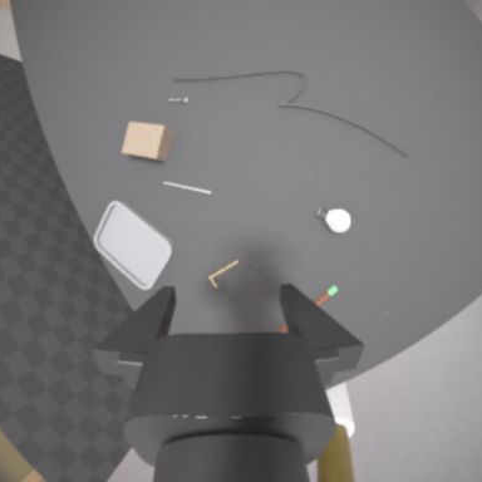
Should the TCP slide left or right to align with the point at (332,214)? right
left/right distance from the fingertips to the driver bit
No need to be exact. 6 centimeters to the left
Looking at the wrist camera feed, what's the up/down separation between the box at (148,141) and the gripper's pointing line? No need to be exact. 9 centimeters up
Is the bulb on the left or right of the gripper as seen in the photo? right
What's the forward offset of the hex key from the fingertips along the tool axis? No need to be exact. 23 centimeters
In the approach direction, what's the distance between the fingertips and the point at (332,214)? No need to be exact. 19 centimeters
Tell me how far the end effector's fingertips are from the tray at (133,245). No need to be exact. 33 centimeters
